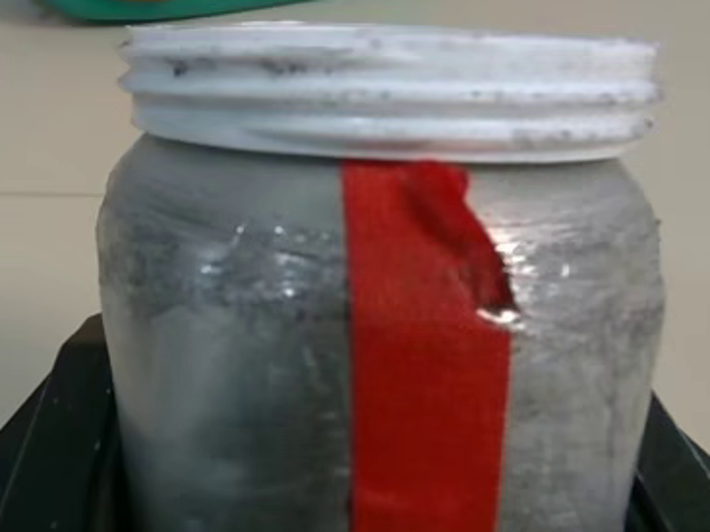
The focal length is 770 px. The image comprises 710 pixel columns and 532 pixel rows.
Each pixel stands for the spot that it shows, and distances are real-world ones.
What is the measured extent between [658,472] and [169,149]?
5.0 cm

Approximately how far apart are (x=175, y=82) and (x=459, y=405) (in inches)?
1.29

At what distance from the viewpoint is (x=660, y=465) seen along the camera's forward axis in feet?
0.224

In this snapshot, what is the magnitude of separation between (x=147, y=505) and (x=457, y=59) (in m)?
0.043

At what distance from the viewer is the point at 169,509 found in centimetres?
6.0

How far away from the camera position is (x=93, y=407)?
6.6 cm

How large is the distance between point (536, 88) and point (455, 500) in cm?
3.1

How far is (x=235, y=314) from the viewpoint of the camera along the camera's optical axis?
0.055 metres

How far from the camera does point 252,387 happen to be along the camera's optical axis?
0.181ft

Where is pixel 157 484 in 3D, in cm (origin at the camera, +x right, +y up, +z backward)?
(-1.6, -1.8, -6.0)

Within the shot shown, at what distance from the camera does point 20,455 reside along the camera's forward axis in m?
0.062

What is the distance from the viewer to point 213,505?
5.8 centimetres

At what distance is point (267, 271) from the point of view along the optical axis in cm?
5.5

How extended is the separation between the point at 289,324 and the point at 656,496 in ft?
0.113

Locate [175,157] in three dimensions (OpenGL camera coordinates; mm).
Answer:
(-15, 9, -61)

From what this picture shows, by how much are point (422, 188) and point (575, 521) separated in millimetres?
28

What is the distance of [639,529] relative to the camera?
2.50 inches

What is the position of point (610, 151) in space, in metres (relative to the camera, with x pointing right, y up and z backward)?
(0.020, 0.009, -0.063)
